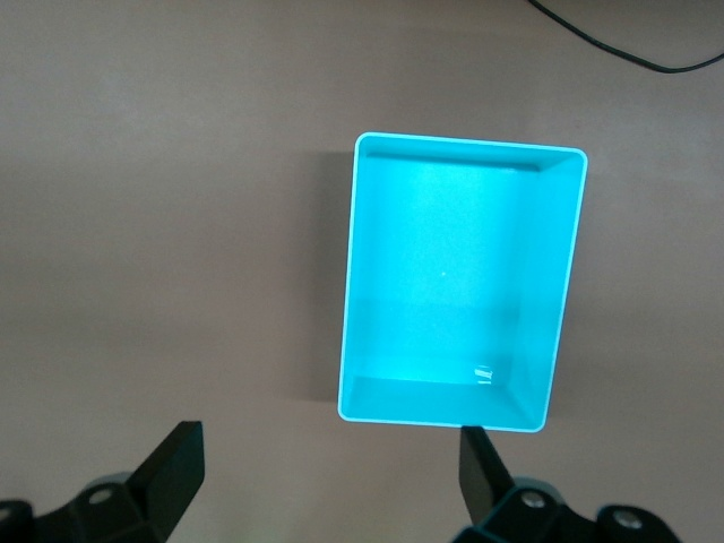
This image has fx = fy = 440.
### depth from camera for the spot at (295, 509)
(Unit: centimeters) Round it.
64 centimeters

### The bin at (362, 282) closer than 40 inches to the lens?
yes

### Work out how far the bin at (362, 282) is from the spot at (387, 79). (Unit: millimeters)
256 millimeters

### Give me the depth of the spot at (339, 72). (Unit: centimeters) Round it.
54 centimeters

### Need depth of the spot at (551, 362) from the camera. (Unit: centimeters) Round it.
48 centimeters

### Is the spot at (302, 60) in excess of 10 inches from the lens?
yes

